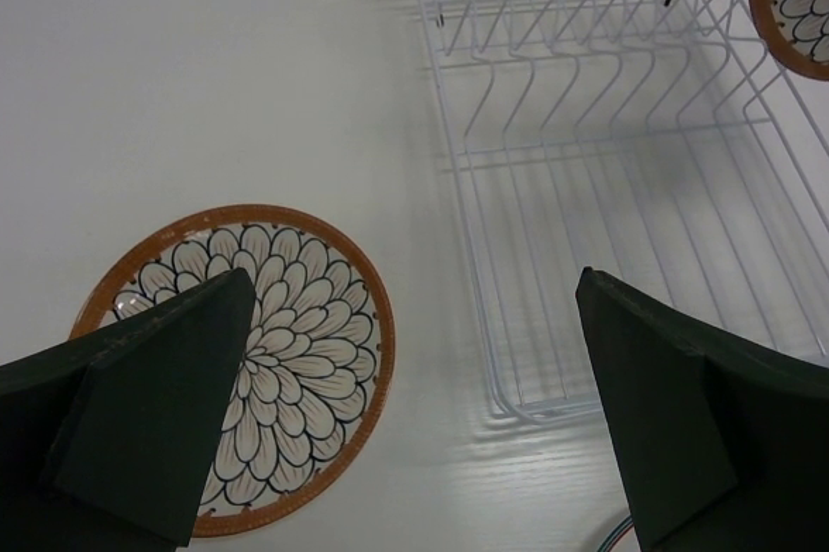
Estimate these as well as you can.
**Question:** Should a rope on the rack located at (633, 140) be pulled rightwards to centre it in the frame?
**Answer:** no

**Question:** If you cut the photo in half but wanted to keep the part of the rack located at (633, 140), which half would you keep, left or right?
**Answer:** right

